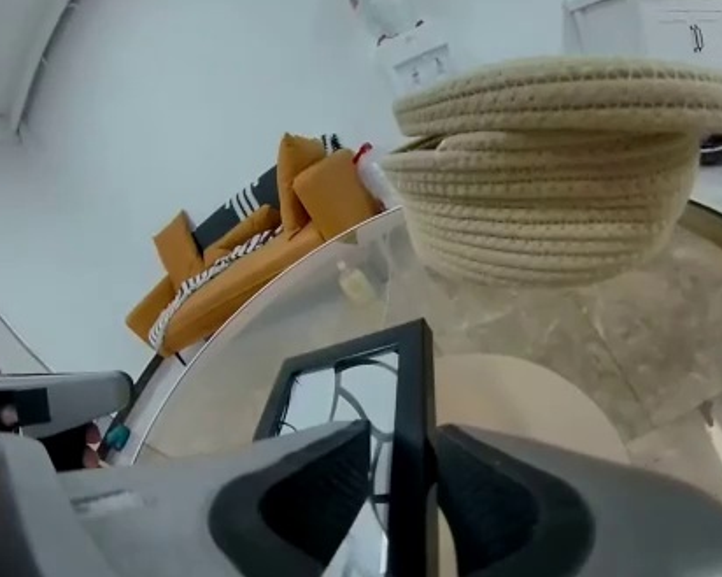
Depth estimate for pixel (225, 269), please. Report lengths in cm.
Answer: 134.7 centimeters or so.
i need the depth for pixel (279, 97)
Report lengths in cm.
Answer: Looks like 126.8 centimeters.
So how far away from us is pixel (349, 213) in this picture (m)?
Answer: The depth is 1.030 meters.
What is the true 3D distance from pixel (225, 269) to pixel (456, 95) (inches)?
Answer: Roughly 57.6 inches in a straight line.
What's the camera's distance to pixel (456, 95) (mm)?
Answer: 92 millimeters, roughly.
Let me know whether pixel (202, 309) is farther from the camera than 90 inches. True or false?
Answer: false
